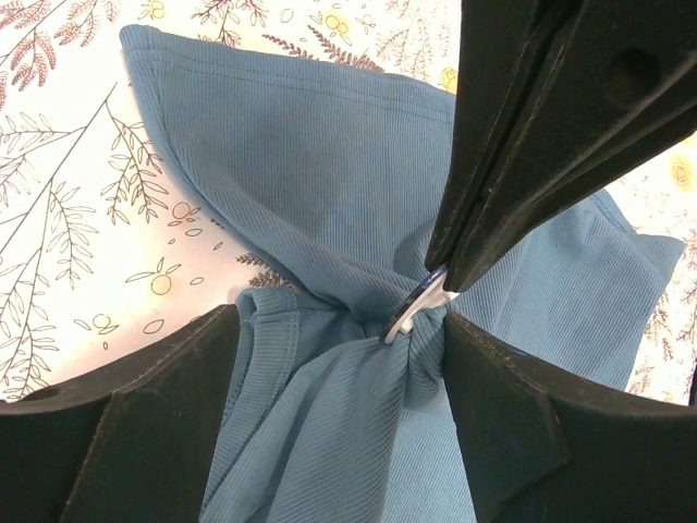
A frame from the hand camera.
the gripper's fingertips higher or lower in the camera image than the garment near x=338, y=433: higher
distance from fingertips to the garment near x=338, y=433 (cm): 3.9
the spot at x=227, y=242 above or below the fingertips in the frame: above
